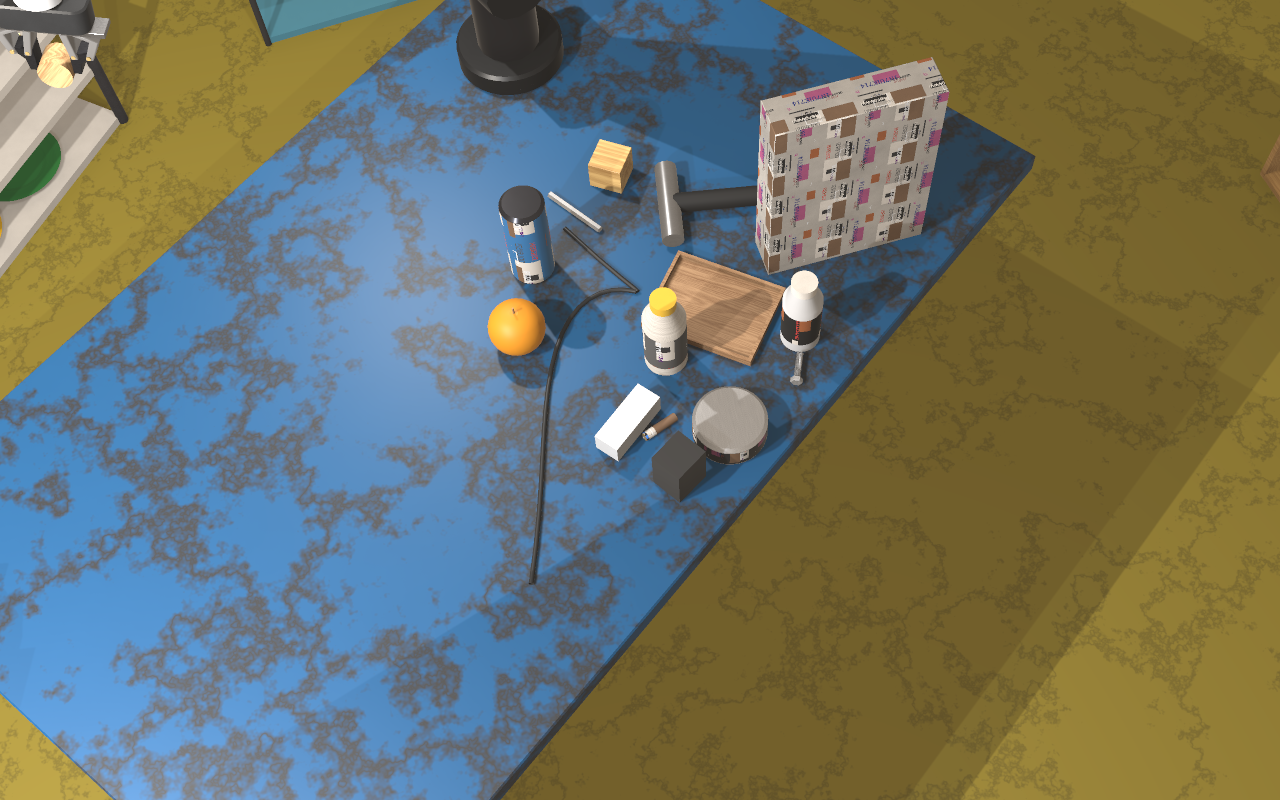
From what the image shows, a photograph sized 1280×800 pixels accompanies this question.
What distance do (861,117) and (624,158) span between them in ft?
1.187

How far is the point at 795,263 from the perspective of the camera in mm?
1856

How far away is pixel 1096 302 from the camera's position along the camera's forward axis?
2765mm

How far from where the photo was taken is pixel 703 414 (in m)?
1.737

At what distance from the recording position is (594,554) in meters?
1.700

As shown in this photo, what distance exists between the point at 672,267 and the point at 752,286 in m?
0.098

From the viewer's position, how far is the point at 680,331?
1731 millimetres

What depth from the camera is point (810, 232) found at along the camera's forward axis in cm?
180.7

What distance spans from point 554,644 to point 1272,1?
221.6cm

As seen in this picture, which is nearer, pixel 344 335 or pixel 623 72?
pixel 344 335

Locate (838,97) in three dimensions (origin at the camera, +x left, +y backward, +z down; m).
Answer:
(-0.210, -1.649, -0.320)

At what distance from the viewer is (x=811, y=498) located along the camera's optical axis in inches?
102.65

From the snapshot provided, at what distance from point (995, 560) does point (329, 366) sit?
4.002ft

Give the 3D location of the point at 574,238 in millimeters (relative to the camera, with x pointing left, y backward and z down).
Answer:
(80, -1894, -196)

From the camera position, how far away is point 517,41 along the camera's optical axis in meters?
1.964

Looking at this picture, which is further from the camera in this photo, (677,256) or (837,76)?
(837,76)

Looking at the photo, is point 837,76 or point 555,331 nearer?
point 555,331

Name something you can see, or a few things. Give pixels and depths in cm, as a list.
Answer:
- block (628, 422): 174.4 cm
- can (730, 425): 172.9 cm
